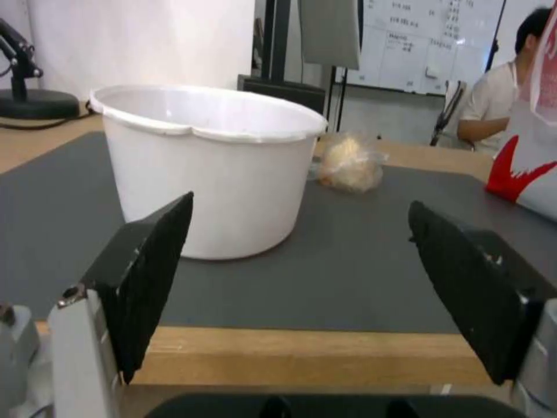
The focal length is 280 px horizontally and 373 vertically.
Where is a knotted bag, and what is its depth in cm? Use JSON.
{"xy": [347, 165], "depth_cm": 41.0}
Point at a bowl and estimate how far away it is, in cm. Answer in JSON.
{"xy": [214, 174], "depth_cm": 20.8}
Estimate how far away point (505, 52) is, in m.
2.872
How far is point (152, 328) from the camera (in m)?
0.096
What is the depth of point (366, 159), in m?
0.416
